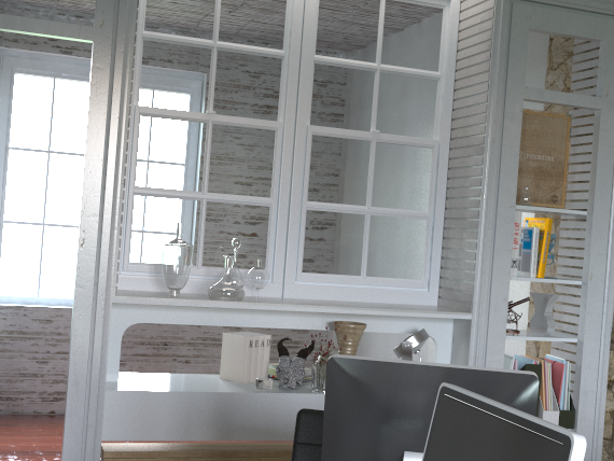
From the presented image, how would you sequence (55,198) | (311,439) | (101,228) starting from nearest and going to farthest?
(311,439), (101,228), (55,198)

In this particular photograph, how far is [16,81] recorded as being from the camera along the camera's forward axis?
7.18m

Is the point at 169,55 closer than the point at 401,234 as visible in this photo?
Yes

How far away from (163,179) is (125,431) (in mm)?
1036

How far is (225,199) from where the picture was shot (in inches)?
158

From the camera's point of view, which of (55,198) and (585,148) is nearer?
(585,148)

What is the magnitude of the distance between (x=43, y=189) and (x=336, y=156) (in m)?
3.72

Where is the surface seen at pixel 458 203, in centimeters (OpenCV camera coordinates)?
(67, -12, 419)

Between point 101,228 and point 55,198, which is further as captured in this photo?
point 55,198

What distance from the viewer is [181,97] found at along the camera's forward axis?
3.97m

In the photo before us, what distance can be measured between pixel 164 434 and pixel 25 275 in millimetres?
3950

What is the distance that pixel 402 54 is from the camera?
14.0 ft

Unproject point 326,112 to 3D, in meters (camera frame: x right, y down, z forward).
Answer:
(0.09, -0.51, 4.16)

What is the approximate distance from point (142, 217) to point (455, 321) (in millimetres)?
1419

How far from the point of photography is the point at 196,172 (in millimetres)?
3998

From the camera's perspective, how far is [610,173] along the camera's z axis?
4.18 metres

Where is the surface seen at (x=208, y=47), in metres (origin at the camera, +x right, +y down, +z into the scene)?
(-0.41, -0.76, 4.00)

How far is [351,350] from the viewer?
3901mm

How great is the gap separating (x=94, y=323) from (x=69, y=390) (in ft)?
0.85

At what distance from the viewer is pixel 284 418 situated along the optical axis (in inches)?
148

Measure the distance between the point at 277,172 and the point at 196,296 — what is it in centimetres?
66

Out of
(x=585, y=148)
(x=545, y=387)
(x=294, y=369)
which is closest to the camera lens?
(x=294, y=369)

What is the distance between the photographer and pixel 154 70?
12.9 ft
